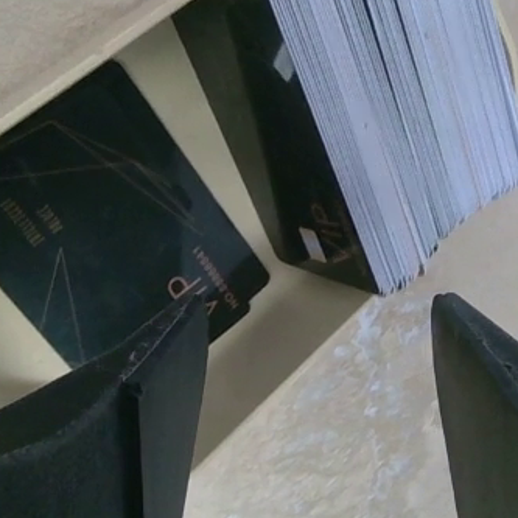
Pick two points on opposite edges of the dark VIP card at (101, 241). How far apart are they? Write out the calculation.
Real span ~ 6.3 cm
Edges: (14, 303), (196, 175)
Apparent span = sqrt((196 - 14)**2 + (303 - 175)**2) = 223 px
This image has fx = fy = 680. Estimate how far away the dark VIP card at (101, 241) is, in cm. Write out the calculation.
Depth = focal length * real span / apparent span = 680 * 6.3 / 223 = 19.2 cm
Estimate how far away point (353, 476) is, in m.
0.27
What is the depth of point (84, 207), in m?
0.19
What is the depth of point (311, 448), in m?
0.26
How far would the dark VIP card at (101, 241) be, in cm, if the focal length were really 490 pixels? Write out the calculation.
Depth = focal length * real span / apparent span = 490 * 6.3 / 223 = 13.8 cm
